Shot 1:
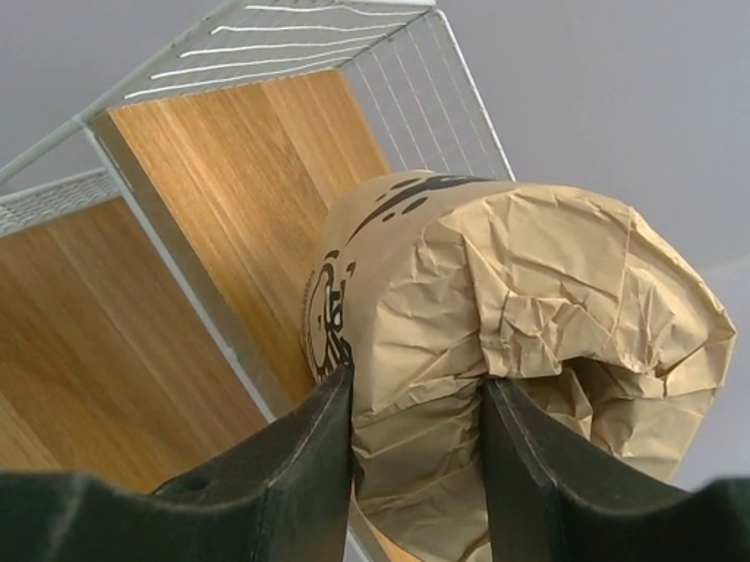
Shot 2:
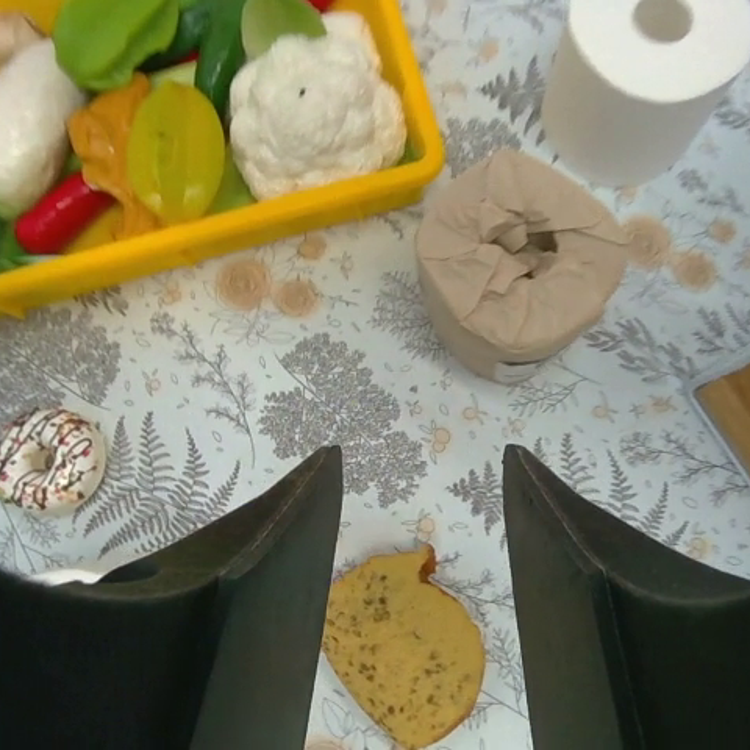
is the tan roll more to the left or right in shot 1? right
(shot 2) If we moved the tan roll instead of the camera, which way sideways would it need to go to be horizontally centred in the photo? left
